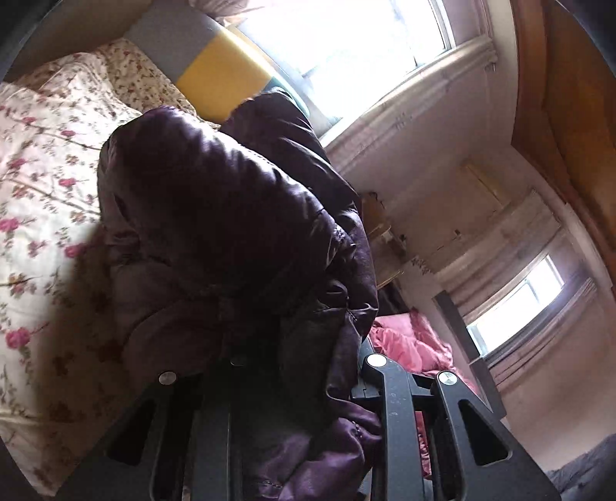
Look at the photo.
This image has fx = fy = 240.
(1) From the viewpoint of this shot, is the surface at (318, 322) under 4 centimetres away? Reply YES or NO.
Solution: NO
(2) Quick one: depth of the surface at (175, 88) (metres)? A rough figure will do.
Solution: About 0.65 metres
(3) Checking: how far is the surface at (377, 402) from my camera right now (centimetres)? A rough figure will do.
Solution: About 7 centimetres
